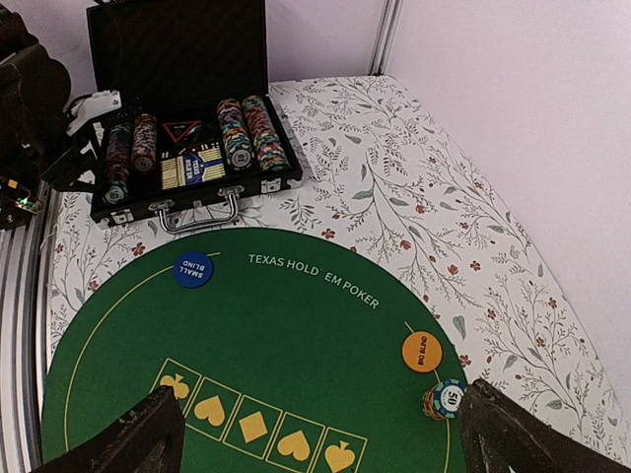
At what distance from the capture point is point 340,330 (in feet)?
1.18

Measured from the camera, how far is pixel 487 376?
1.121 ft

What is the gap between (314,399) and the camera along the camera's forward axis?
0.31 meters

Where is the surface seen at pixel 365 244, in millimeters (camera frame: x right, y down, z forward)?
(63, 13, 433)

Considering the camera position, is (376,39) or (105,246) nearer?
(105,246)

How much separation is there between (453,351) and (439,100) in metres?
0.49

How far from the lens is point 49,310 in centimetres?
32.2

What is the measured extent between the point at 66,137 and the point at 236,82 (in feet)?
0.99

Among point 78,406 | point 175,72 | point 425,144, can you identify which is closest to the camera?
point 78,406

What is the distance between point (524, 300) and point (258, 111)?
1.614ft

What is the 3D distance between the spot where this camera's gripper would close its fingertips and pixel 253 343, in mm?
264

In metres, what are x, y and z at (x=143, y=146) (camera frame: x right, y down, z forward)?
(-0.242, -0.123, 0.415)

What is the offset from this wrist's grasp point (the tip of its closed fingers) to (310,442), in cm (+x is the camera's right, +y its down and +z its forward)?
(-0.8, 15.2, 19.3)

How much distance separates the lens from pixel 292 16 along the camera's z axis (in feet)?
1.94

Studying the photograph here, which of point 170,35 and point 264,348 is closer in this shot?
point 264,348

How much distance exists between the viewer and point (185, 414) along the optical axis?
285mm

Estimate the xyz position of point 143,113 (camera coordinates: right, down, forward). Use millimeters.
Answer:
(-294, -205, 492)

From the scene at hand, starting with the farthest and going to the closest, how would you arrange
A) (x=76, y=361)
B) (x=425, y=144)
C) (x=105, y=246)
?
(x=425, y=144), (x=105, y=246), (x=76, y=361)

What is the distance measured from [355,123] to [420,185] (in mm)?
173

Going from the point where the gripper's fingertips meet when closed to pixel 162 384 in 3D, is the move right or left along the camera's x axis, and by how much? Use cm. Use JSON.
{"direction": "left", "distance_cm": 16.1}

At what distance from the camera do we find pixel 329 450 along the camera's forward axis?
0.927 ft

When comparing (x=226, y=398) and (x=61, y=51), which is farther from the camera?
(x=61, y=51)

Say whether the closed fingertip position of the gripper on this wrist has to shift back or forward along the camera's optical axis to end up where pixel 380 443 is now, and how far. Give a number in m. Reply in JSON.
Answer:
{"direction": "forward", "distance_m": 0.197}

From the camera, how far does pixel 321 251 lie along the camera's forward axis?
0.42 meters

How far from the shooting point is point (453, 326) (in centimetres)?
37.7

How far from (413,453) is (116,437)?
12.69 inches

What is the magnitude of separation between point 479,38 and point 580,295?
1.476ft
